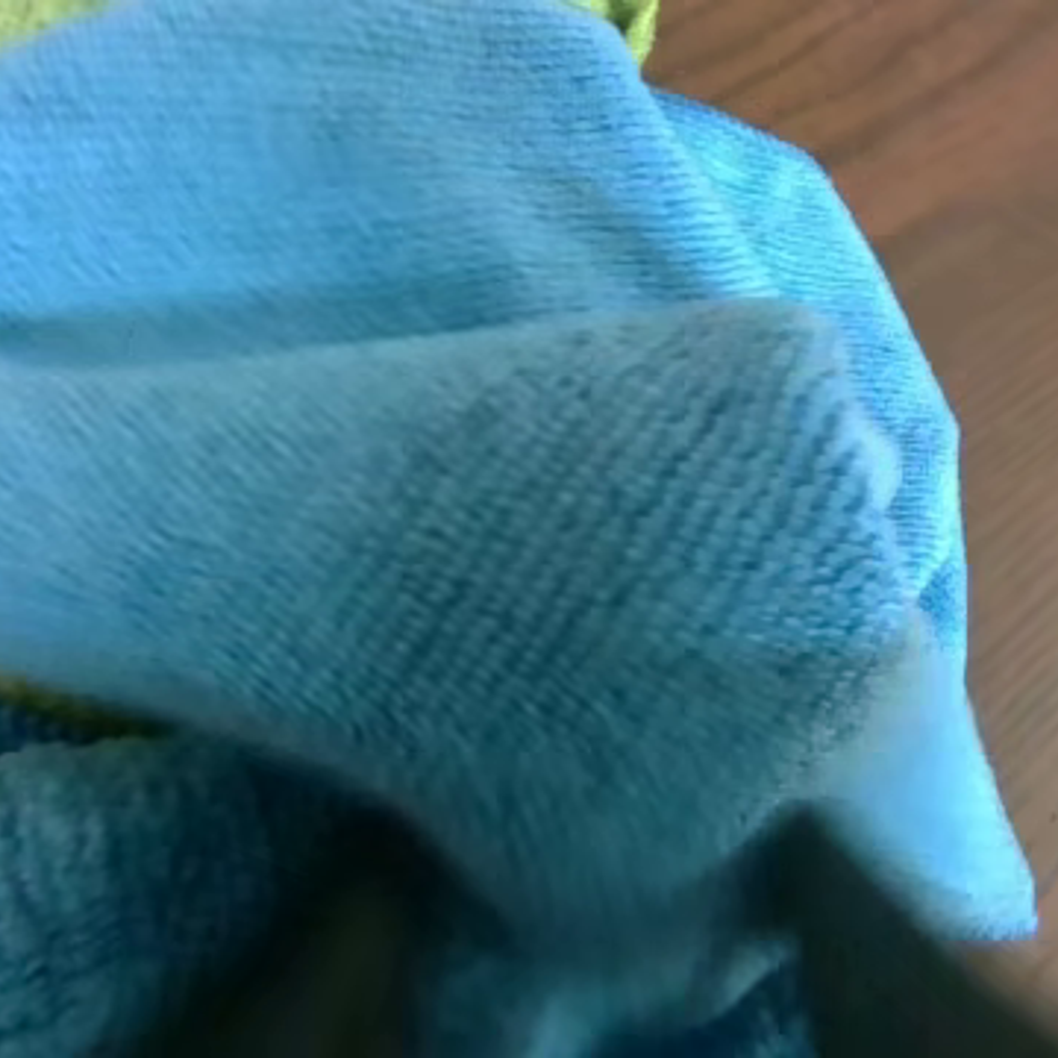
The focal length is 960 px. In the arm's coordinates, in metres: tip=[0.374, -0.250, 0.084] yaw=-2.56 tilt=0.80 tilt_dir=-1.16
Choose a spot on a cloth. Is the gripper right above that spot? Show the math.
Cloth: pixel (392, 451)
Where the gripper would land: (580, 875)
Error right in the picture ≈ -0.020 m
Error up in the picture ≈ 0.033 m
Picture right, in the arm's axes = (cos(yaw), sin(yaw)) = (cos(-2.56), sin(-2.56)) = (-0.836, -0.549)
Picture up, in the arm's axes = (-sin(yaw), cos(yaw)) = (0.549, -0.836)
Move = error right · picture right + error up · picture up = -0.020 · (-0.836, -0.549) + 0.033 · (0.549, -0.836) = (0.035, -0.017) m
Target = tip + move = (0.374, -0.250) + (0.035, -0.017) = (0.409, -0.267) m
Distance to move = √(0.035² + (-0.017)²) = 0.039 m
Lined up (within 0.02 m)? 0.039 ≥ 0.02, so no
